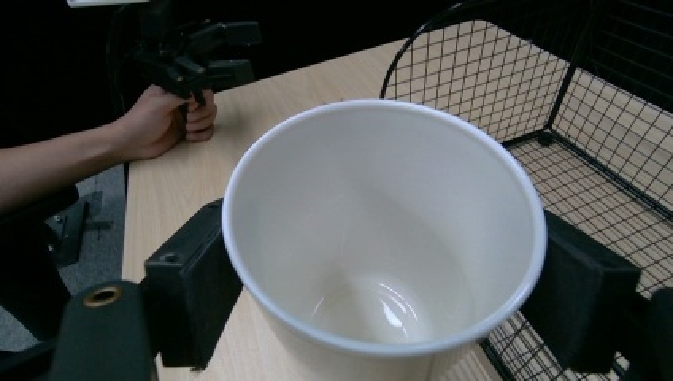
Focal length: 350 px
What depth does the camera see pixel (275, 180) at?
The distance between the camera and pixel (275, 180) comes out to 8.8cm.
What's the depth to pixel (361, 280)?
The depth of pixel (361, 280) is 12.7cm.
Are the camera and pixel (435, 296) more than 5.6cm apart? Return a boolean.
true
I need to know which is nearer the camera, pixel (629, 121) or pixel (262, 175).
Of pixel (629, 121) and pixel (262, 175), the lower depth value goes to pixel (262, 175).
